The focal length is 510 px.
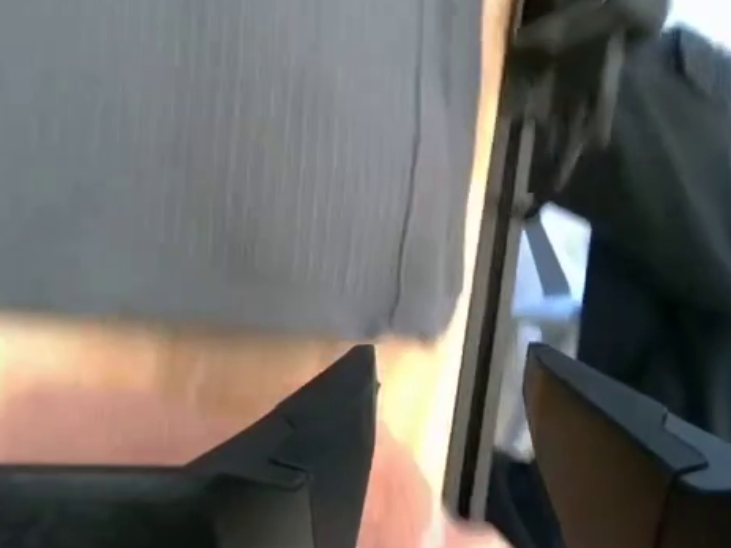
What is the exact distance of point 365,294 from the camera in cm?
16.3

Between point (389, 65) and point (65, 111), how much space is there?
3.87 inches

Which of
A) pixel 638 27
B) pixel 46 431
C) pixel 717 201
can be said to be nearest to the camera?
pixel 46 431

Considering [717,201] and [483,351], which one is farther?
[717,201]

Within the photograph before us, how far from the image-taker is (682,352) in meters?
0.46

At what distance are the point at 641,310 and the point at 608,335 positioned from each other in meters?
0.04

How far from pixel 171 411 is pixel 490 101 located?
0.503ft

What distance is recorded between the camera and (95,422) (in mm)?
128

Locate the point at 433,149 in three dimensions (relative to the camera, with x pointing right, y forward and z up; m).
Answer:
(0.024, 0.179, 0.044)

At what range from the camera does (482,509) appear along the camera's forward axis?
17.8 centimetres

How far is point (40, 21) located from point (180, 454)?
0.375 ft

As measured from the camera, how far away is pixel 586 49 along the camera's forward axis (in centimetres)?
17.1

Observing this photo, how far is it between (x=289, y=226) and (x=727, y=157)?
43.6 centimetres

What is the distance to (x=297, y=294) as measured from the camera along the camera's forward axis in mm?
153

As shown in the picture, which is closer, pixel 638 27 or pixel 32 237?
pixel 32 237

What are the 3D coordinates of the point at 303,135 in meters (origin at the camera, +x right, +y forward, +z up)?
(-0.019, 0.158, 0.043)

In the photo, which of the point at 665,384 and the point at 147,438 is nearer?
the point at 147,438

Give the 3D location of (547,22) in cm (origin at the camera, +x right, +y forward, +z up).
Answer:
(6.5, 17.9, 8.9)

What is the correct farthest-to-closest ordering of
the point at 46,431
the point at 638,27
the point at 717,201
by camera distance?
1. the point at 717,201
2. the point at 638,27
3. the point at 46,431

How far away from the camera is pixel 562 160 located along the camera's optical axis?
0.19 m

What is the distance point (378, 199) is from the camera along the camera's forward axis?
168 mm

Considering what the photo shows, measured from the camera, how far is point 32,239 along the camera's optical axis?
125 millimetres

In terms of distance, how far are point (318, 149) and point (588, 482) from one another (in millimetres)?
120
